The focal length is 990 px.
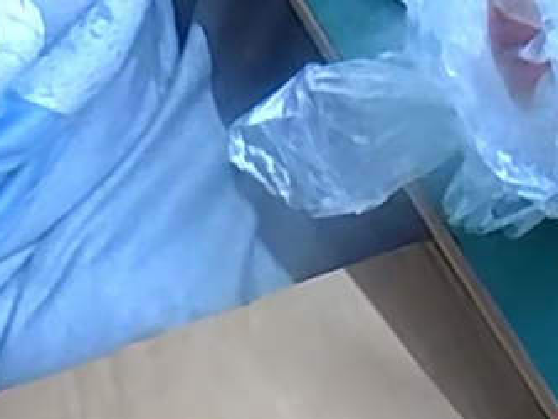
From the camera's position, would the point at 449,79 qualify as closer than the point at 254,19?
Yes

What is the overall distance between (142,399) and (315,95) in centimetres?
14.5

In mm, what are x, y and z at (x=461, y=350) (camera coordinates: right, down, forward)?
(75, 58, 405)

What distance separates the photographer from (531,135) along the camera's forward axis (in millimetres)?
295

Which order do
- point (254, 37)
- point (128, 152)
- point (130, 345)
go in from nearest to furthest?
point (130, 345), point (128, 152), point (254, 37)

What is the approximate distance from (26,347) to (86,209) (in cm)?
6.5

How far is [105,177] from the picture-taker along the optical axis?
48.4 centimetres

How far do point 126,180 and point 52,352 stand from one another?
85 millimetres

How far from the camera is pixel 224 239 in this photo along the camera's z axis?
1.658 ft

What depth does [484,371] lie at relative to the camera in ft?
1.295

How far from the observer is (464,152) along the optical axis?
352 millimetres

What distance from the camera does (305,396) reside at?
401 mm

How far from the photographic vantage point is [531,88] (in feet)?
0.950

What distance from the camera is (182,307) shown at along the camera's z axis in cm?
47.0

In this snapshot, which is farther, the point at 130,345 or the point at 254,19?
the point at 254,19

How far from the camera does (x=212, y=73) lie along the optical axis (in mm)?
537

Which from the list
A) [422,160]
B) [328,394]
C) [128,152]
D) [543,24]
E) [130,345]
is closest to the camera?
[543,24]

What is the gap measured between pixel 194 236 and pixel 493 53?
230mm

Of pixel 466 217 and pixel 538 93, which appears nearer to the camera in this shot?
pixel 538 93

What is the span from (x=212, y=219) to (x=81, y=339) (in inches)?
3.36

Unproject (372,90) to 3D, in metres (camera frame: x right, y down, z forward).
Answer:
(0.034, -0.044, 0.364)

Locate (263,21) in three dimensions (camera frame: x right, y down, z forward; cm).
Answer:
(-0.9, -10.6, 56.0)

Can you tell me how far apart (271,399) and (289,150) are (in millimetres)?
106
